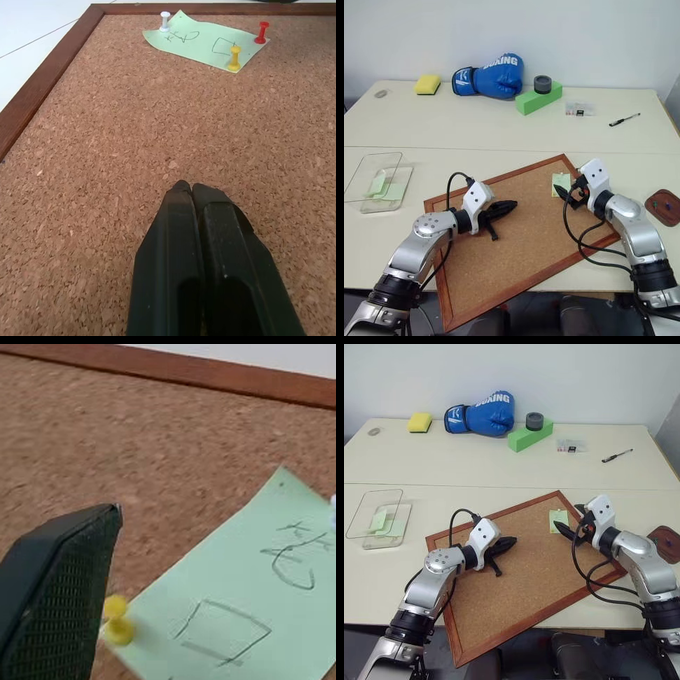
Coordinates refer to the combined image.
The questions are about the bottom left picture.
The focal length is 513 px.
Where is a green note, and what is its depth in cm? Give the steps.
Position in the image: (271, 616)
Edges: (187, 554), (331, 667)
Apparent size = √((331 - 187)² + (667 - 554)²) = 183 px
Real size ≈ 5.0 cm
Depth = focal length × real size / apparent size = 513 × 5.0 / 183 = 14.0 cm
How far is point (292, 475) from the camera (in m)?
0.17
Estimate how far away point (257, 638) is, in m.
0.13
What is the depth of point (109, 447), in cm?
17.6
